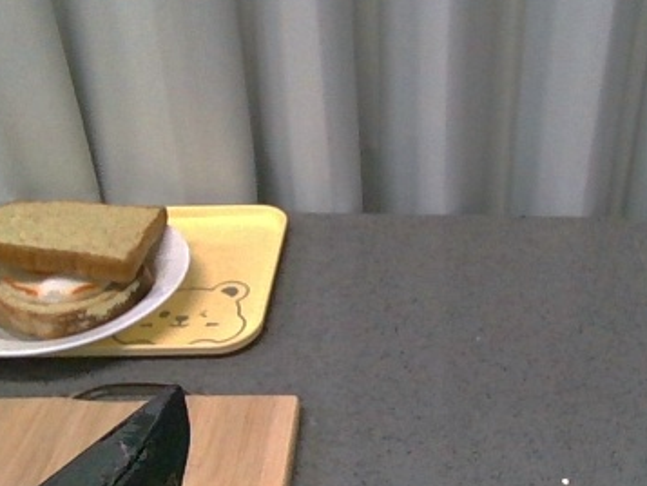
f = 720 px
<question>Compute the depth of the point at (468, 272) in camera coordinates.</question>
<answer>651 mm</answer>
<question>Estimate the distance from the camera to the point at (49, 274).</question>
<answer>590 mm</answer>
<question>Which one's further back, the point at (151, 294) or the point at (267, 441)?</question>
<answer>the point at (151, 294)</answer>
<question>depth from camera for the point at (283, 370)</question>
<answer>551 mm</answer>
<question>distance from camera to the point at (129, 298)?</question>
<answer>586 mm</answer>
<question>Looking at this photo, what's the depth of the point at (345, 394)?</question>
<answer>521 mm</answer>
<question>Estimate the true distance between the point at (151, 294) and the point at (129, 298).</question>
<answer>18 mm</answer>
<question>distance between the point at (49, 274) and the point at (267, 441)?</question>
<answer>240 mm</answer>
